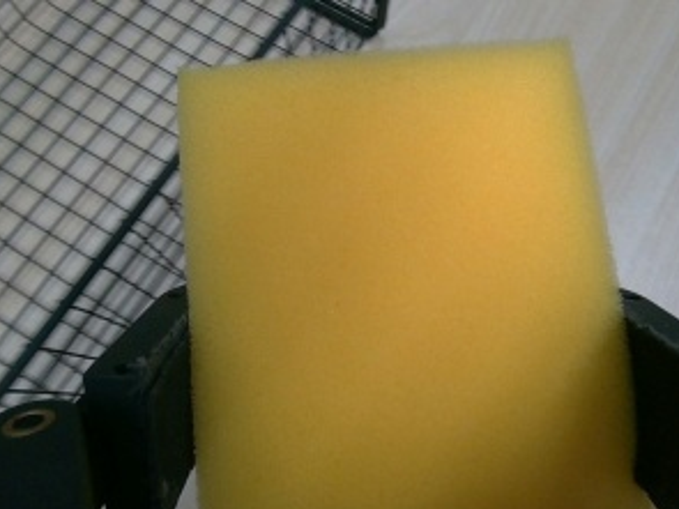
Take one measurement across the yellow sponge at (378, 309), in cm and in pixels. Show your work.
True size ~ 6.9 cm
Edge pixels: (191, 321), (618, 296)
Apparent size = sqrt((618 - 191)**2 + (321 - 296)**2) = 428 px
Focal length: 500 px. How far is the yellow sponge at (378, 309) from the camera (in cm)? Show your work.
Depth = focal length * true size / apparent size = 500 * 6.9 / 428 = 8.1 cm
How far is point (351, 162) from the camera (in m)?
0.080
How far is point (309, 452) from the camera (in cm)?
7.4
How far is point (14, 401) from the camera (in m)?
0.196
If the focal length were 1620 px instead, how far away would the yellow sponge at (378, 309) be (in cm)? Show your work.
Depth = focal length * true size / apparent size = 1620 * 6.9 / 428 = 26.1 cm
